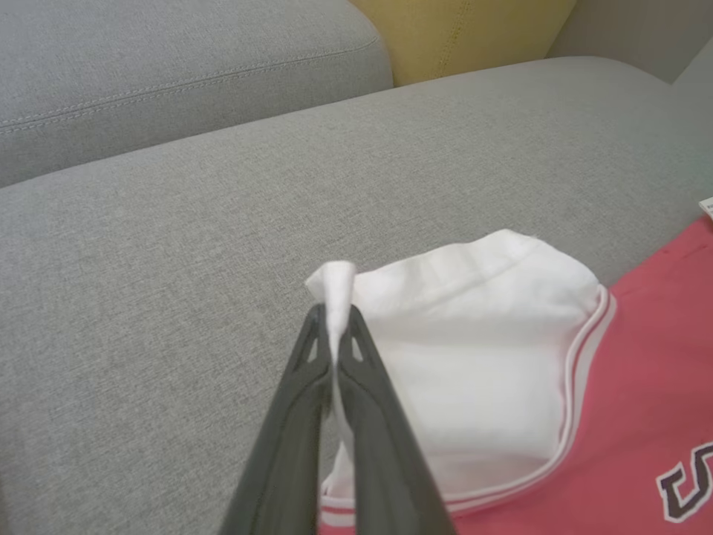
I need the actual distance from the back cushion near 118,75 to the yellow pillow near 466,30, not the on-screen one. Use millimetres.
444 mm

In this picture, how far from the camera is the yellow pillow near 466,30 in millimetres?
517 mm

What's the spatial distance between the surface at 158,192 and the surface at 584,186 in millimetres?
309 mm

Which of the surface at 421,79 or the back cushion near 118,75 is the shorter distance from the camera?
The back cushion near 118,75

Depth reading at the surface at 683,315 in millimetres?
225 mm

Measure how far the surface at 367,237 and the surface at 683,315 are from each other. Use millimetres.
198 mm

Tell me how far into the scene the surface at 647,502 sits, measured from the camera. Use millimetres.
164 mm

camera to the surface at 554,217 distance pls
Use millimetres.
262 mm

